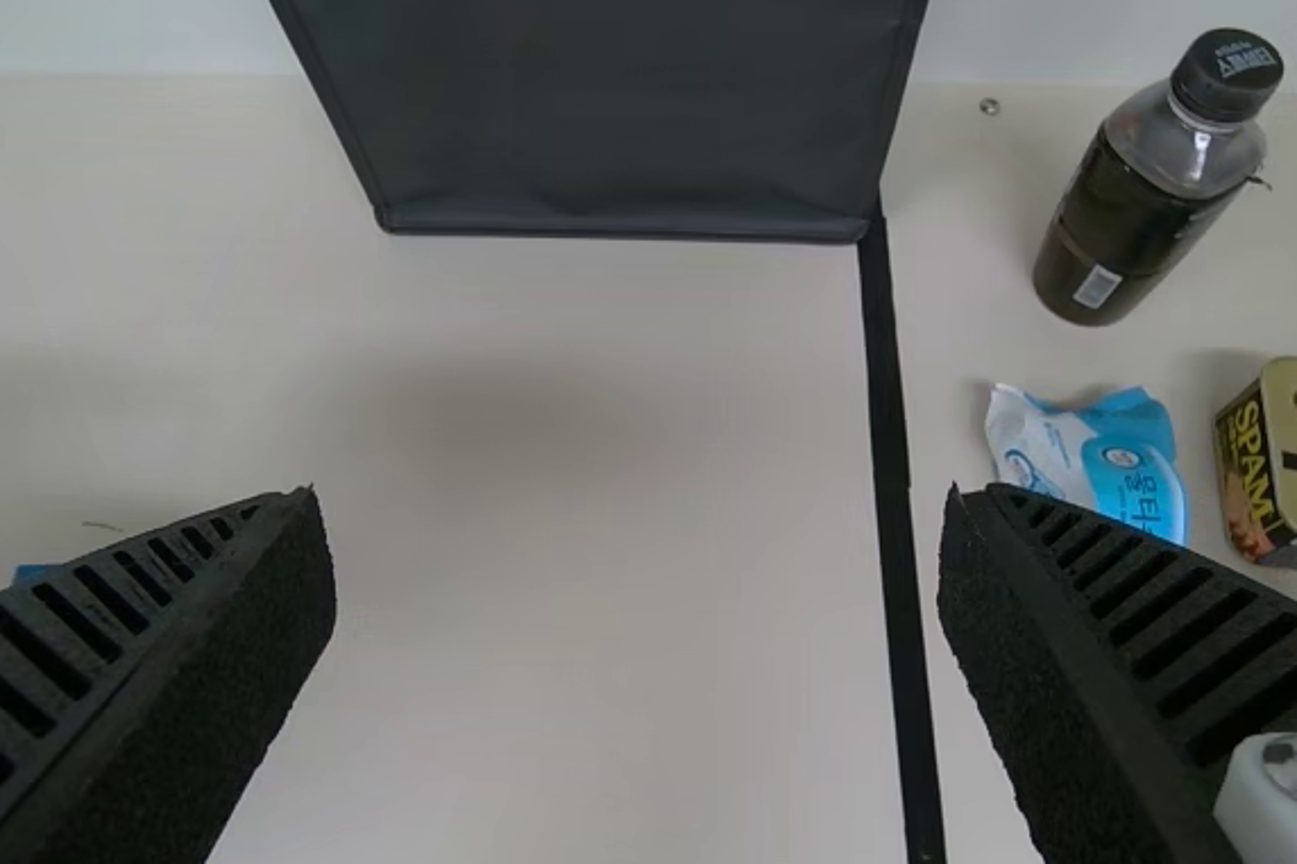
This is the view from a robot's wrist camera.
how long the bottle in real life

17.0 cm

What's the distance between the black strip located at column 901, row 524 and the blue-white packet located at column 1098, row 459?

10.2 cm

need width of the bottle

7.4 cm

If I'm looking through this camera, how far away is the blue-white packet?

42.9 cm

